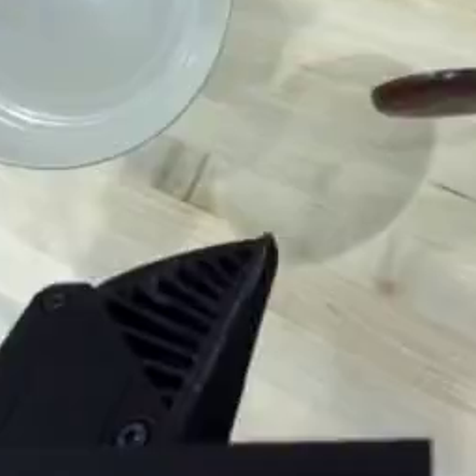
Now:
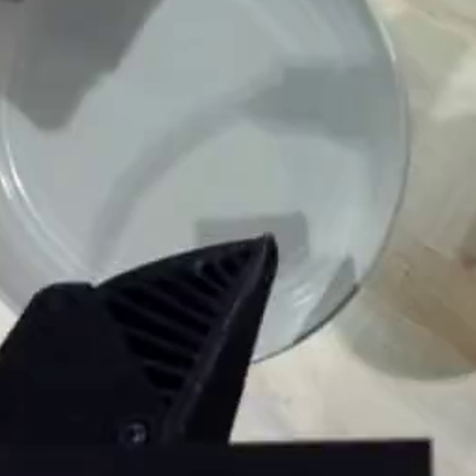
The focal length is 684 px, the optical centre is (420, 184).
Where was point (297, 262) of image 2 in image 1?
hidden
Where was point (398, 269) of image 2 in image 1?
[322, 302]
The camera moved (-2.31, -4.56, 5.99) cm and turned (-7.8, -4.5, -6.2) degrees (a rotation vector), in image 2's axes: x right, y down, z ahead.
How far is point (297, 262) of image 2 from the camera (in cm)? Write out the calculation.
In image 1: hidden, so can't triangulate
Depth by eye ≈ 24.3 cm
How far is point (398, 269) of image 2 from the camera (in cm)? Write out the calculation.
In image 1: (322, 302)
Lens distortion: small
With the camera's turn undone = (322, 302) rotated by (7.8, 4.5, 6.2) degrees = (370, 199)
Parallax in y = 199 - 269 = -70 px
Pixels from centre = 199 - 184 = 15 px
Depth = (focal length × move down - pixels from centre × move ahead) / parallax = (684 × (-4.56) - 15 × 5.99) / (-70) = (-3119.04 - 89.85) / (-70) = -3208.89 / (-70) = 45.8 cm
